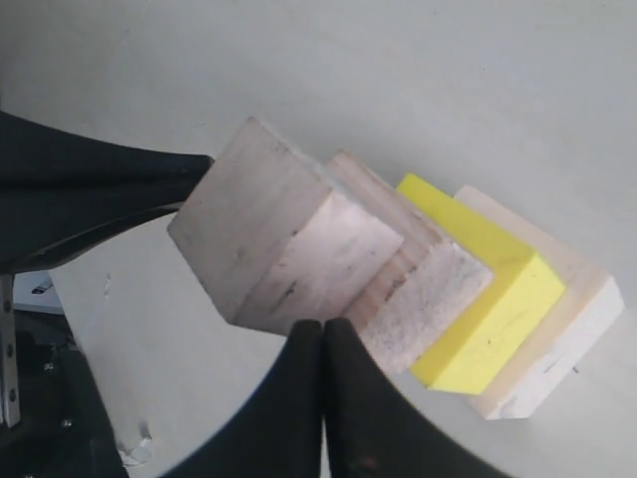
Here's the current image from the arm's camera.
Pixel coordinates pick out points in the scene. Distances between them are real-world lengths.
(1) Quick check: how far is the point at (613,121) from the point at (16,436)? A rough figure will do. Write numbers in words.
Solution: Fifty-three centimetres
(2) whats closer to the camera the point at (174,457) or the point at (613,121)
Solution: The point at (613,121)
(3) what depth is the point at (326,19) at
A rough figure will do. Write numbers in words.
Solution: Forty-seven centimetres
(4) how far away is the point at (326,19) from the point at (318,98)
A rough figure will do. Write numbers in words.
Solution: Eight centimetres
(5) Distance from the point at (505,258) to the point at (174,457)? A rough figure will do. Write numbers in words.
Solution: Thirty-six centimetres
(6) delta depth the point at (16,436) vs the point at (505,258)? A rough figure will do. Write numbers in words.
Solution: Twenty-seven centimetres
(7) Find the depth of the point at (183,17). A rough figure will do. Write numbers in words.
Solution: Sixty-two centimetres
